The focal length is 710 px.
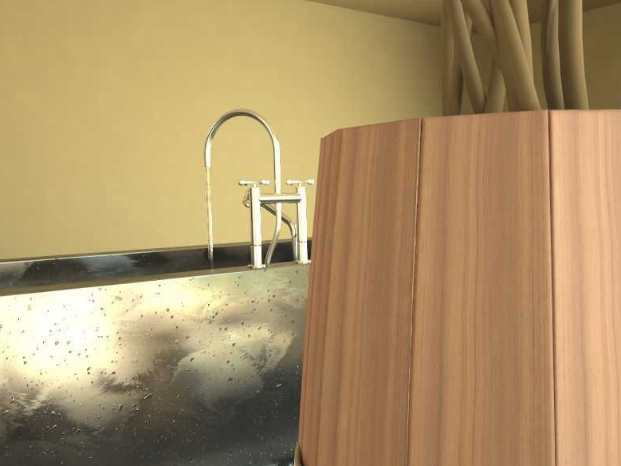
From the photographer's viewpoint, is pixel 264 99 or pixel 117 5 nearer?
pixel 117 5

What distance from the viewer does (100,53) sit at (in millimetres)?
5135

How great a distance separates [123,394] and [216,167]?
4107 mm

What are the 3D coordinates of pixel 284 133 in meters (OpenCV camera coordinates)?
(-0.22, -0.86, 6.14)

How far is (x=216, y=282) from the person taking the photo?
6.21 ft

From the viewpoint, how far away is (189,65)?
557 cm

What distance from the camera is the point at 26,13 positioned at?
4.83 m

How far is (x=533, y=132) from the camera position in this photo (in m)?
0.25

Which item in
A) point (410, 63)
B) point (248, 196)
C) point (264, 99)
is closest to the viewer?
point (248, 196)

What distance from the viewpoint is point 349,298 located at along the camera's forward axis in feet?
0.97

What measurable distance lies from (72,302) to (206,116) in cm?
416

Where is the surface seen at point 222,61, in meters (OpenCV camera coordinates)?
(-0.70, -1.38, 5.75)

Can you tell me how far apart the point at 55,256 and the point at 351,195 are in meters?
2.53

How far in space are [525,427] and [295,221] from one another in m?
5.98

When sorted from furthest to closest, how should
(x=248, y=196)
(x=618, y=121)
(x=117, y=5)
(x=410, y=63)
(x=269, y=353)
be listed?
(x=410, y=63)
(x=117, y=5)
(x=248, y=196)
(x=269, y=353)
(x=618, y=121)

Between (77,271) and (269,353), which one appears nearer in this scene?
(269,353)

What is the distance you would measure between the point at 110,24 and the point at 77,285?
3.94m

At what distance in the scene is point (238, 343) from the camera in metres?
1.94

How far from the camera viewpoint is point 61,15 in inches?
196

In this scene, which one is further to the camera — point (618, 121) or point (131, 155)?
point (131, 155)

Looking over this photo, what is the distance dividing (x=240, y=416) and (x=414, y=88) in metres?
5.64

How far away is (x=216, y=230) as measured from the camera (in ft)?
18.8

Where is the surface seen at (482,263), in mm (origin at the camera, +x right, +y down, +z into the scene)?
(63, 11, 258)
